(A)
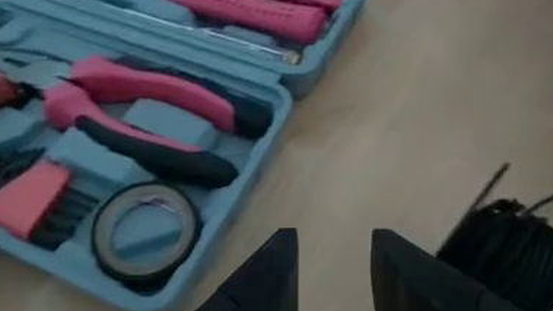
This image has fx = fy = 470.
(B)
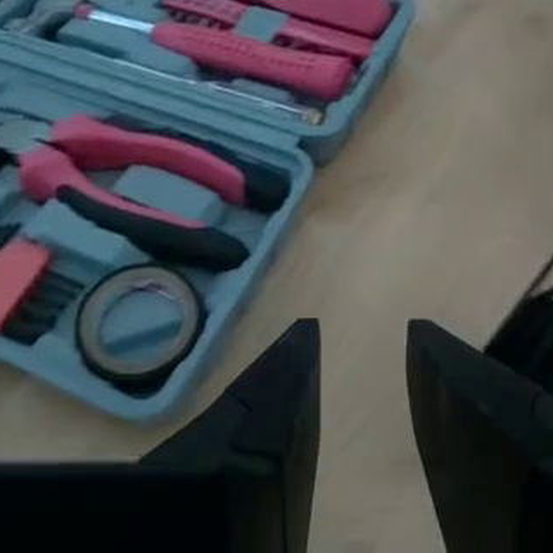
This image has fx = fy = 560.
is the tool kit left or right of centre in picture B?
Left.
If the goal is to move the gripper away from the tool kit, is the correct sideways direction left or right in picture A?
Right.
